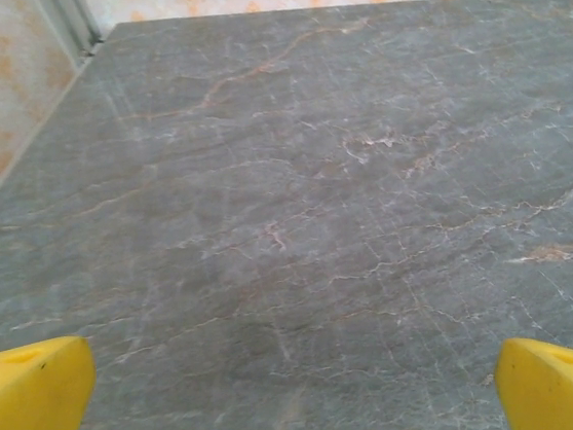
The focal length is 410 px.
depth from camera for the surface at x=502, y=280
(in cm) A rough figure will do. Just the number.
21
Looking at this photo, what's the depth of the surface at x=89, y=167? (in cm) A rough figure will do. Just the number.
31
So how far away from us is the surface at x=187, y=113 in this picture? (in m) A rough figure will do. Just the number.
0.34
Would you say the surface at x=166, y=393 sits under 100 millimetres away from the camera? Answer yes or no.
No.
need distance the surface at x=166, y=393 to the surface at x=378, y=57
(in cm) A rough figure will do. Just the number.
31
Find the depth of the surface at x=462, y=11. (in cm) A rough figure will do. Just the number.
39
